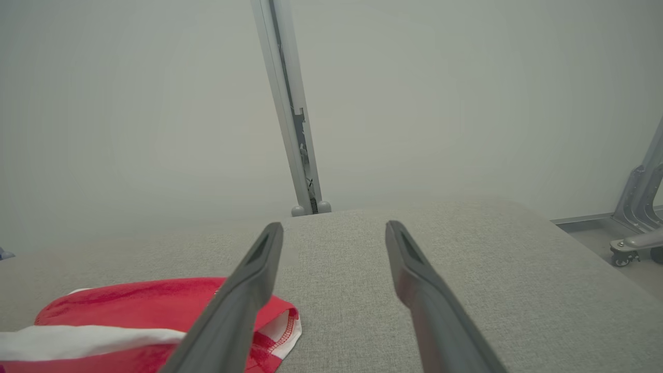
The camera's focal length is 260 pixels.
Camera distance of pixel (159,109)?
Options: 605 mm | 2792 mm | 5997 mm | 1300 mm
605 mm
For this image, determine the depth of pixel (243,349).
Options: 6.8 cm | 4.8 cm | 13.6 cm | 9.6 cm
6.8 cm
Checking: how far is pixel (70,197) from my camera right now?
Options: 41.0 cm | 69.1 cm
69.1 cm
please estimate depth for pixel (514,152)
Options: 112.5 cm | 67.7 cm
67.7 cm
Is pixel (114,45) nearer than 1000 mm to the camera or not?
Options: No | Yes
Yes
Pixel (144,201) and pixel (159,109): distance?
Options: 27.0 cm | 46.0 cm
27.0 cm
